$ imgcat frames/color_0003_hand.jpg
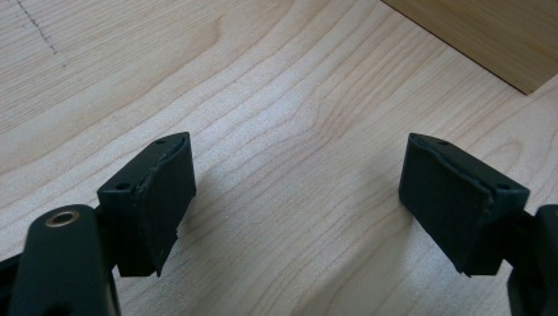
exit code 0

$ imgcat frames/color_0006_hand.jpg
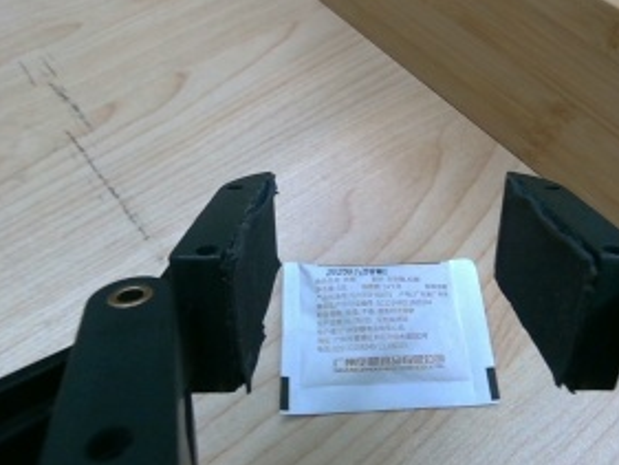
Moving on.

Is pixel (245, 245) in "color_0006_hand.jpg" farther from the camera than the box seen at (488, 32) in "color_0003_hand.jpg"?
No.
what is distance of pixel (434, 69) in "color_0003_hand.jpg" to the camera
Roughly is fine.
13 cm.
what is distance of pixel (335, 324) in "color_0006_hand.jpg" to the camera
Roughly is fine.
15 cm.
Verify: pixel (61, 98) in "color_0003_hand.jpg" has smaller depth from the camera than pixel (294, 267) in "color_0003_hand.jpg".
No.
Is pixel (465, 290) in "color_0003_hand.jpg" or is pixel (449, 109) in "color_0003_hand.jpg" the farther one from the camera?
Pixel (449, 109) in "color_0003_hand.jpg".
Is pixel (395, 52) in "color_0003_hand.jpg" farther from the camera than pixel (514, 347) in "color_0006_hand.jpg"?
No.
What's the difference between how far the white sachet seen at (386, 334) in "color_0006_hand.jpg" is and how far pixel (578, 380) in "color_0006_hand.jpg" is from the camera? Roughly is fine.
7 cm.
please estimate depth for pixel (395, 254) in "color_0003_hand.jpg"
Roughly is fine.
9 cm.
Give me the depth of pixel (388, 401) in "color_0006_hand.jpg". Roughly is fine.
15 cm.
